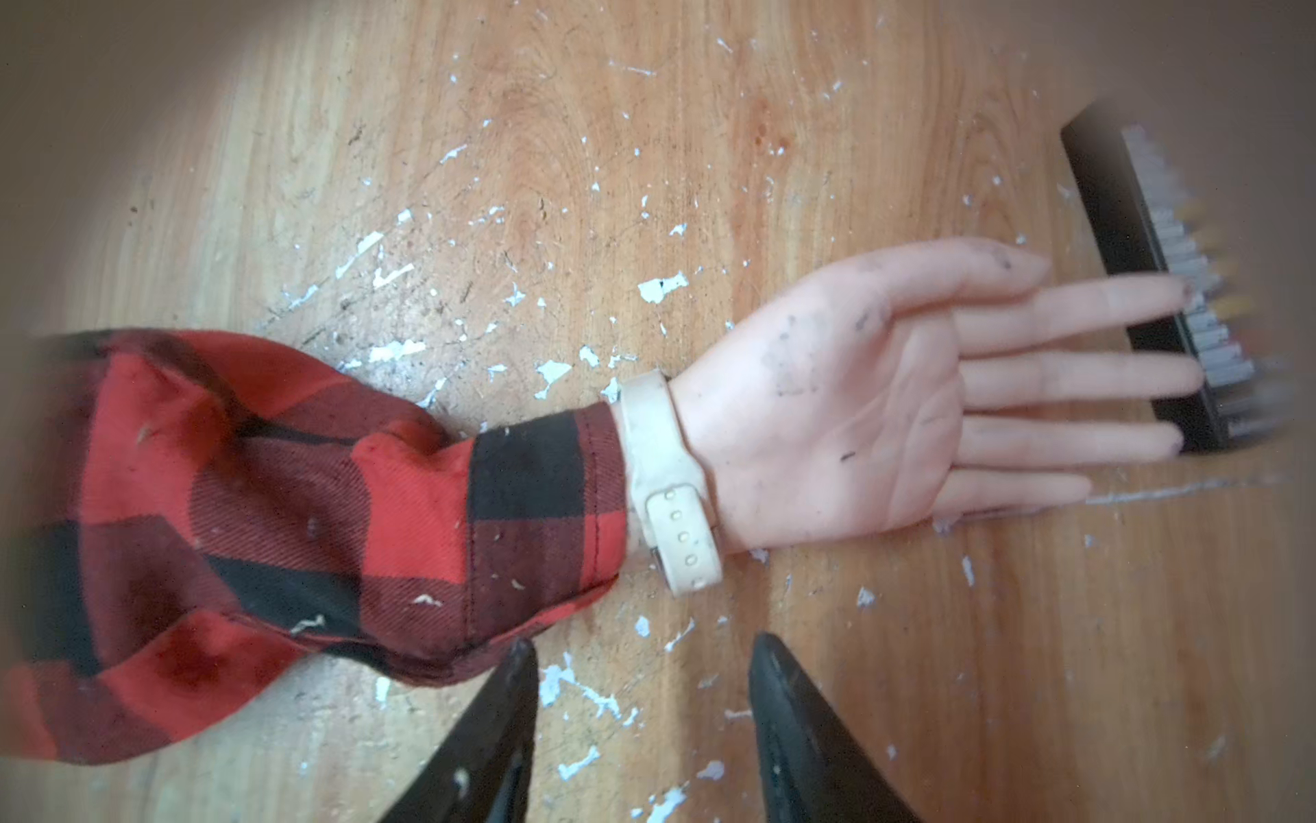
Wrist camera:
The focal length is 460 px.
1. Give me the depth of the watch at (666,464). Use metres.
0.125 m
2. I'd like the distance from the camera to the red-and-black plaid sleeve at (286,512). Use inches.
4.4 in
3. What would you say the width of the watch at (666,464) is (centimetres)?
2.1 cm
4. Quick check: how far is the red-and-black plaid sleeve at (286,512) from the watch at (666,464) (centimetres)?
9.4 cm
